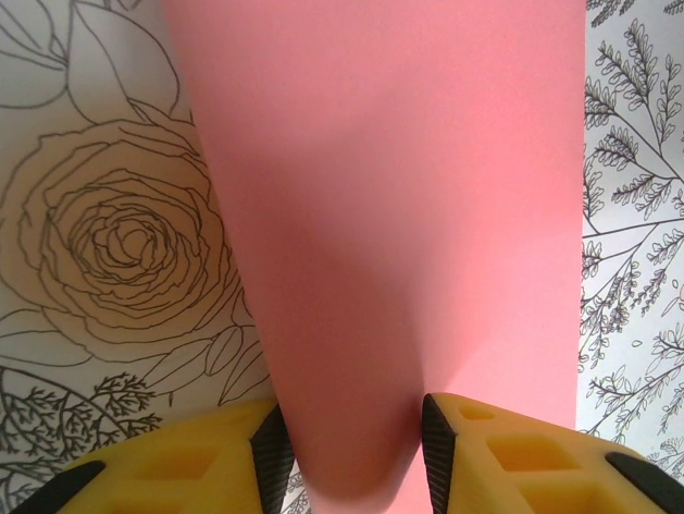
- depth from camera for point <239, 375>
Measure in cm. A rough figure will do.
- 9 centimeters.
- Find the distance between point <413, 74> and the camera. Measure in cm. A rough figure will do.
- 8 centimeters.
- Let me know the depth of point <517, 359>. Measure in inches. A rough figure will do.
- 5 inches.
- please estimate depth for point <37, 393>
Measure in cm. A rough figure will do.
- 7 centimeters.
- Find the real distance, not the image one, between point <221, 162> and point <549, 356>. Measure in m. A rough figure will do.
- 0.11 meters.
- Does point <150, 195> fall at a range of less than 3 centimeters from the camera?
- No.
